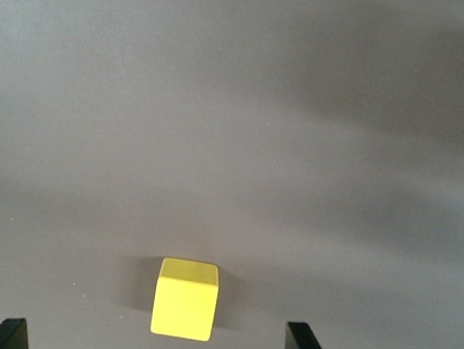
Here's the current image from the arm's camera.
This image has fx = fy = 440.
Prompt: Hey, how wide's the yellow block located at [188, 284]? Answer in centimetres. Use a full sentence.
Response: The yellow block located at [188, 284] is roughly 5.0 cm across.

